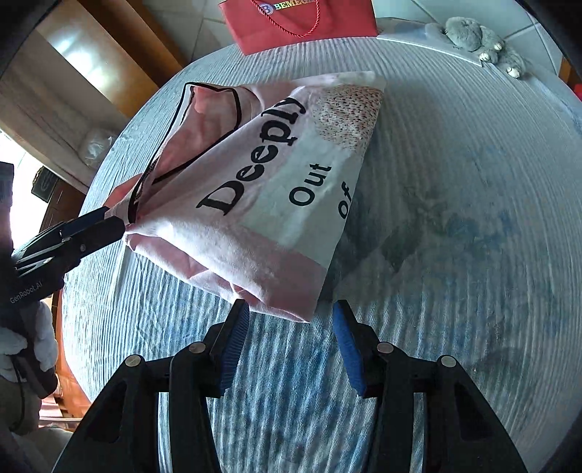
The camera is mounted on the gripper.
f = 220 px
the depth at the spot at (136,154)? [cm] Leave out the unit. 30.1
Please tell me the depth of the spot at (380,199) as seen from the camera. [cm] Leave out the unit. 13.5
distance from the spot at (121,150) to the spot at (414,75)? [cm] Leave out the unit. 54.5
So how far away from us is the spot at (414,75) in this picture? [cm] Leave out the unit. 16.9
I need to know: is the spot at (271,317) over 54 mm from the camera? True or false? true
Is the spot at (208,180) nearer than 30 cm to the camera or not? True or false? true
